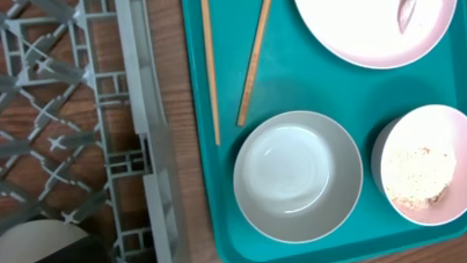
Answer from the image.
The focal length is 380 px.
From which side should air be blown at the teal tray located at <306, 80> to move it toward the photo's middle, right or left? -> Right.
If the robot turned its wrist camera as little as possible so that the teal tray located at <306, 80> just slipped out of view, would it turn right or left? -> Left.
